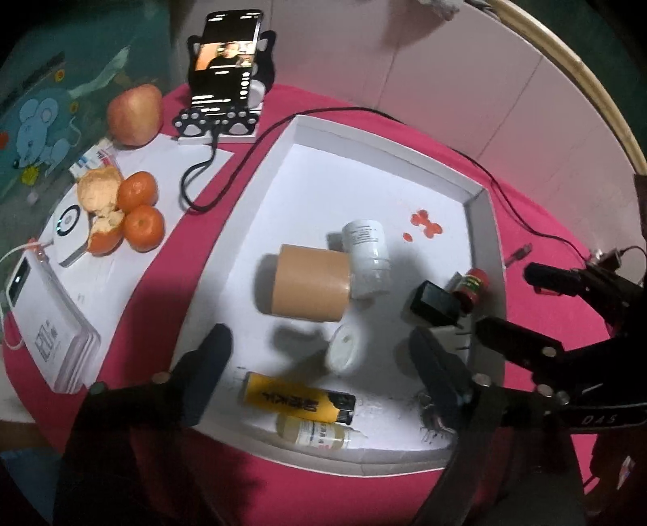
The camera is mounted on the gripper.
point <148, 302> observed depth (centimeters) ... 18
point <192, 435> camera range (centimeters) ... 14
point <479, 264> z distance from camera (centimeters) ... 24
farther from camera (point <457, 384> vs point <387, 366>) ... point <387, 366>
direct distance point <457, 384>–point <231, 255> (centimeters) ... 18
sensor-to-point <322, 325> distance (centimeters) ... 19
point <231, 255> depth estimate (centimeters) ... 19
